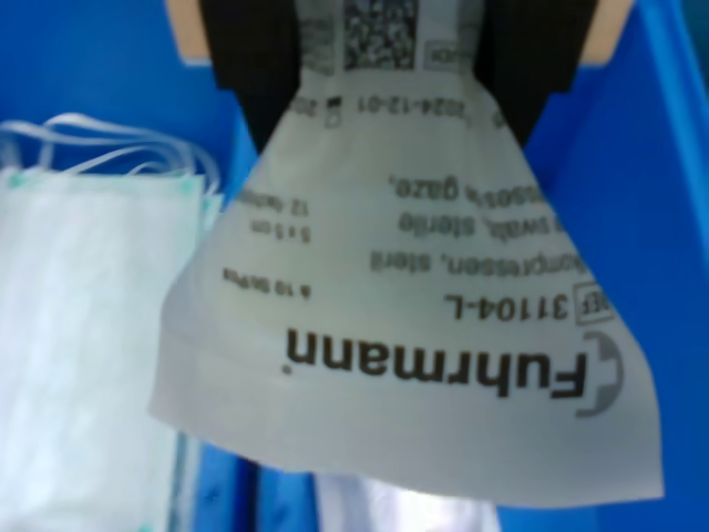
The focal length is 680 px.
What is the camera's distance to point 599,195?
0.308 metres

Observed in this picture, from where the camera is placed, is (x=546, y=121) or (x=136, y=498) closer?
(x=136, y=498)

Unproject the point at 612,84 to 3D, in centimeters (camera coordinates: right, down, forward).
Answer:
(11.0, -7.8, 29.8)

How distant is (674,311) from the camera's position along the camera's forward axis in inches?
9.77

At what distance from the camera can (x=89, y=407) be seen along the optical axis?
0.922ft

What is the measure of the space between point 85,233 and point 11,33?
9.0 centimetres

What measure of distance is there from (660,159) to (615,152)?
38mm

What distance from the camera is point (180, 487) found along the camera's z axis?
272mm

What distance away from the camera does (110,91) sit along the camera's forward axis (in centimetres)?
31.0

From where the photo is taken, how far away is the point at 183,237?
327 millimetres

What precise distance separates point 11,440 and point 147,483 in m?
0.056

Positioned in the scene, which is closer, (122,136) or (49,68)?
(49,68)

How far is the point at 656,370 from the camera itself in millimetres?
261

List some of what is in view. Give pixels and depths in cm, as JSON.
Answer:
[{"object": "cotton packet", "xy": [410, 334], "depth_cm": 8.9}]

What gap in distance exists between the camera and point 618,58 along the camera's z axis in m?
0.292

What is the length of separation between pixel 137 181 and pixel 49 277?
0.064 m

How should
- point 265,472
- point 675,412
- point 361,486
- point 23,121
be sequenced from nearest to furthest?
point 265,472, point 675,412, point 361,486, point 23,121

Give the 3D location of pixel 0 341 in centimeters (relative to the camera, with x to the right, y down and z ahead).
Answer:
(-15.0, 3.3, 29.1)
